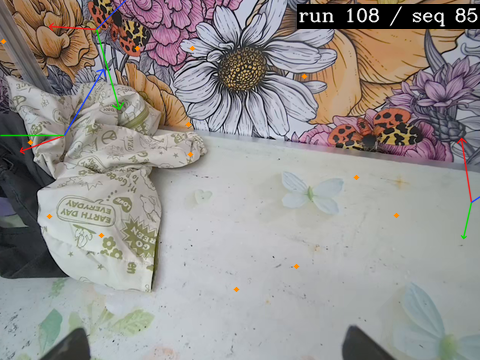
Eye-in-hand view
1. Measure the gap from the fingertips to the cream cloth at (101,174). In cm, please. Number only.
37.6
